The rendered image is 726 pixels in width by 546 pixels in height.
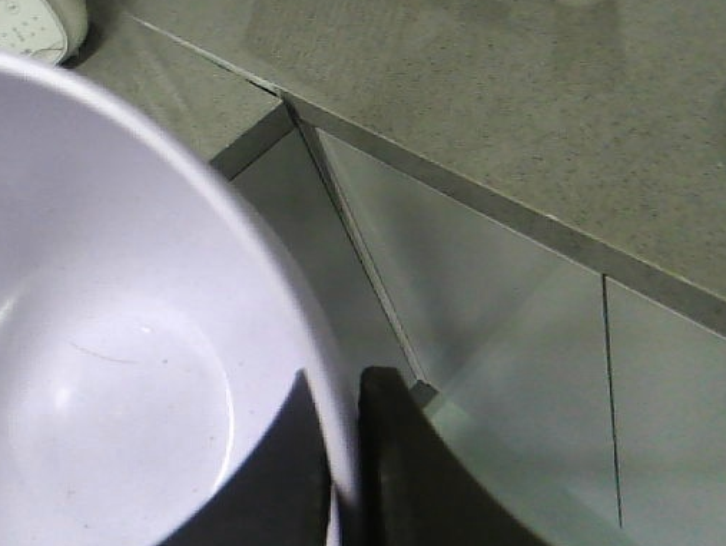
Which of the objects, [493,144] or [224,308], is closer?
[224,308]

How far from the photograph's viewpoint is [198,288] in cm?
14.0

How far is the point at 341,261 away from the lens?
992mm

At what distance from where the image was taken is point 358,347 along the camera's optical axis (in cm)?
112.7

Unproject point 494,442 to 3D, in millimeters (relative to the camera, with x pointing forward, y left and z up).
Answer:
(1254, -232, -295)

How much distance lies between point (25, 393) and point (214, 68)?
29.75 inches

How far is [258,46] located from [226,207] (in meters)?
0.792

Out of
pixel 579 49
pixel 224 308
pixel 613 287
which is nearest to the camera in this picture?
pixel 224 308

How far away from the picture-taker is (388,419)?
9.7 cm

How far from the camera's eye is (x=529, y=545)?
0.230ft

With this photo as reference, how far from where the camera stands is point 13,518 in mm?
155

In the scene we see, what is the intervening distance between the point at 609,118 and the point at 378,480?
1.904ft

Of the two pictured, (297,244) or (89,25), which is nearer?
(297,244)

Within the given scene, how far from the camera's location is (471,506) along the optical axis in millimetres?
77

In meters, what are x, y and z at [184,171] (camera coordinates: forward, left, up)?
(0.114, 0.029, 0.017)

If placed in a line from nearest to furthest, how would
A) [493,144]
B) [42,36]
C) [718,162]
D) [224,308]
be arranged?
[224,308]
[718,162]
[493,144]
[42,36]

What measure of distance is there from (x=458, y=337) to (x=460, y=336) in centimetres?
1.1

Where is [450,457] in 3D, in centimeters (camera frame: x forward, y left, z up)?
(8.9, -1.1, -2.3)

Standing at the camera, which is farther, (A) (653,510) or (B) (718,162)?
(A) (653,510)

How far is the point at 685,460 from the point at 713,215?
1.057ft

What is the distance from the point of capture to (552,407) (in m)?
0.906

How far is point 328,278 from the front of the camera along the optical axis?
989 millimetres

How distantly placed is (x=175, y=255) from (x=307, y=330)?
0.145 ft
